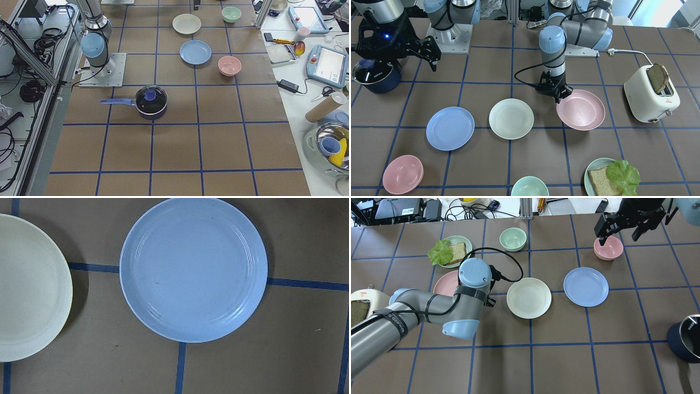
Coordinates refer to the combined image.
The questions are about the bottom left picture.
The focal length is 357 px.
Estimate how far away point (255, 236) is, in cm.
48.6
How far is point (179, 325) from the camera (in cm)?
50.6
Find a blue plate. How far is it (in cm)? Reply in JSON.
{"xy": [194, 267], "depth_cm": 50.3}
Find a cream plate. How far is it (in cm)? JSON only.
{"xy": [2, 287], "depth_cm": 49.6}
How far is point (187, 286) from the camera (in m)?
0.505
